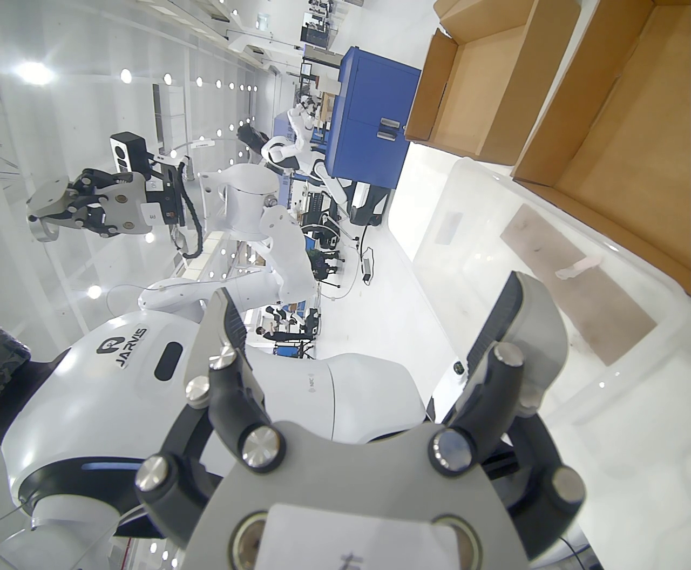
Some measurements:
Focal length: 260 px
The range from the camera to the point at <127, 109> is three hundred ninety-one centimetres.
Between the point at <635, 414> and the point at <127, 109>, the distance is six hundred eleven centimetres.
The direct distance between the point at <464, 282> and the point at <230, 130> works out to eight hundred fourteen centimetres.
